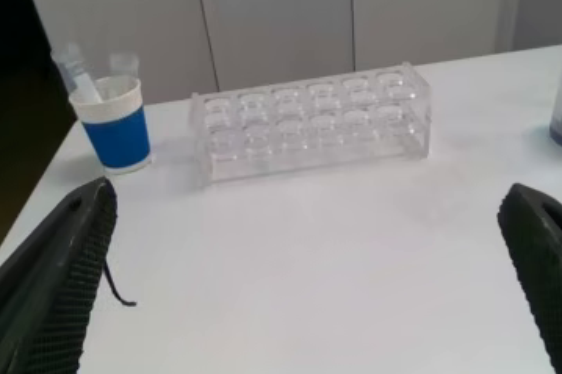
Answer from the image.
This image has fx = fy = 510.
How long is the blue-banded paper cup in actual size?
a: 10 centimetres
b: 3 centimetres
c: 6 centimetres
a
Estimate how far from the lens the blue-banded paper cup is.
a: 53 centimetres
b: 97 centimetres
a
What's the grasp width for the blue-banded paper cup?
a: 9 centimetres
b: 6 centimetres
b
